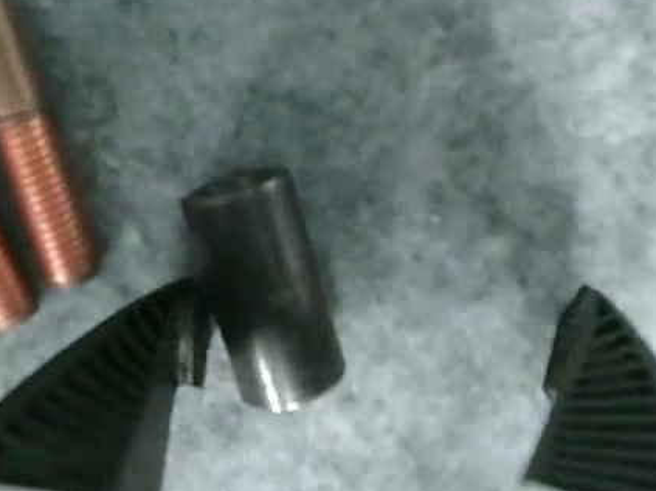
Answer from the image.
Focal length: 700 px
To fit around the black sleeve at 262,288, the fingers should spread 0.8 inches.
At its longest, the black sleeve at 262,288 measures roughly 1.5 inches.
